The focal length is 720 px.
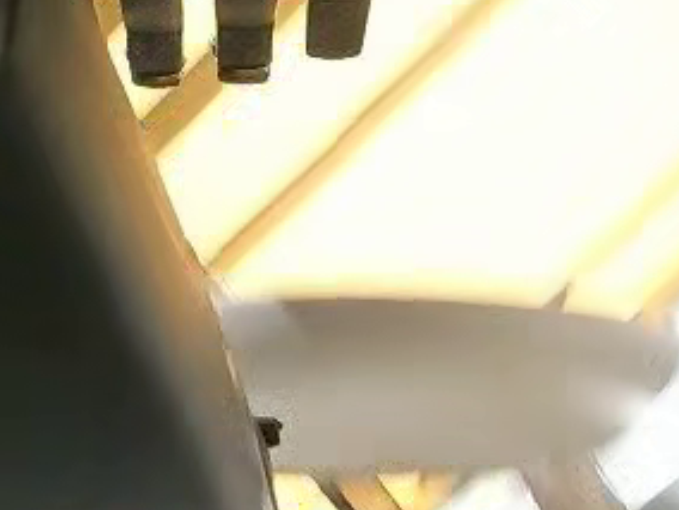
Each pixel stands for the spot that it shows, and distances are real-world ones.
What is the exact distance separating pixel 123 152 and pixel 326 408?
0.455ft

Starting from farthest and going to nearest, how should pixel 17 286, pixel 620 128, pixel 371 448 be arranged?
1. pixel 620 128
2. pixel 371 448
3. pixel 17 286

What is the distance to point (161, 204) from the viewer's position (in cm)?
6.9

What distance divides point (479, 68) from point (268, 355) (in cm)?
65.9

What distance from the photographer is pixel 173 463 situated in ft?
0.254

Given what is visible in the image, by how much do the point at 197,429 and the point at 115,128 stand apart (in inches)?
1.38

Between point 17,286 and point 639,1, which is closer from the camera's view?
point 17,286

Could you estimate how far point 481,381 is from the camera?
0.720ft

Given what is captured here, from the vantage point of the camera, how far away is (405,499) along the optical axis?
2.226ft

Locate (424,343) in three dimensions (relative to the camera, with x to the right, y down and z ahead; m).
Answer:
(0.020, 0.022, 0.197)

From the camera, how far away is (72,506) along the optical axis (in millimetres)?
75

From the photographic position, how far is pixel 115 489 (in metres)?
0.076

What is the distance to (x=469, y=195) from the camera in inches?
30.15

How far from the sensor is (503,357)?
220 mm

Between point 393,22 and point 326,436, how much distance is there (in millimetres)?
667

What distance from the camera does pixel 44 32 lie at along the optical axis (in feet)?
0.164

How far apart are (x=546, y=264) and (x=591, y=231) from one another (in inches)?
1.99

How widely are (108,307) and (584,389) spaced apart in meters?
0.206

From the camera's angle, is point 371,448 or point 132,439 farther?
point 371,448

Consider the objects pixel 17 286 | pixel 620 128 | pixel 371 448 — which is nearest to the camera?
pixel 17 286

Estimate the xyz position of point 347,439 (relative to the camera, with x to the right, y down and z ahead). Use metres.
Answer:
(0.001, 0.049, 0.203)

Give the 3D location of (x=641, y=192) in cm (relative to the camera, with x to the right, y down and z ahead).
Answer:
(27.1, -6.1, 74.1)
